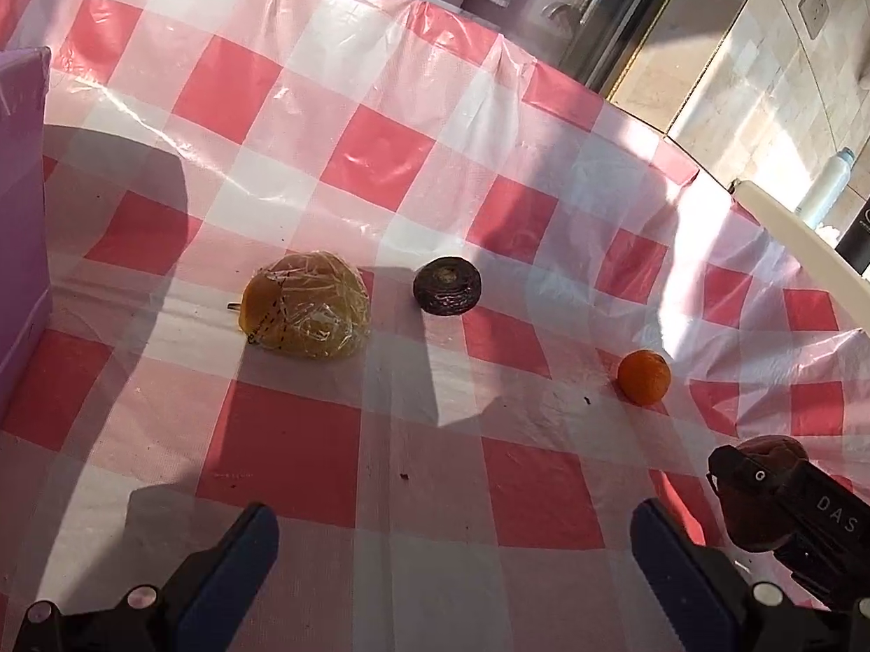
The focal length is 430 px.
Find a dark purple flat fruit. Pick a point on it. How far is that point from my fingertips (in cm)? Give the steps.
Where the fingertips would meet: pixel (454, 498), depth ≈ 13.1 cm
Dark purple flat fruit: pixel (448, 285), depth ≈ 23.7 cm
Forward = object depth - fingertip depth = 23.7 - 13.1 = 10.6 cm
Right of the fingertips ≈ -0.4 cm
Down from the fingertips ≈ -9.1 cm
Total distance = √(forward² + right² + down²) = √(10.6² + (-0.4)² + (-9.1)²) = 14.0 cm
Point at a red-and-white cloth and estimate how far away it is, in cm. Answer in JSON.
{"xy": [387, 136], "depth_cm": 23.0}
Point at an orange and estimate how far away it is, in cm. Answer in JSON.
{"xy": [645, 377], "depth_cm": 26.8}
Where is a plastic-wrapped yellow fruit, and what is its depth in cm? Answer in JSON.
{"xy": [308, 314], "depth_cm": 16.9}
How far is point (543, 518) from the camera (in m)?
0.178
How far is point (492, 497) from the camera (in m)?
0.174
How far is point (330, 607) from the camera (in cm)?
11.6
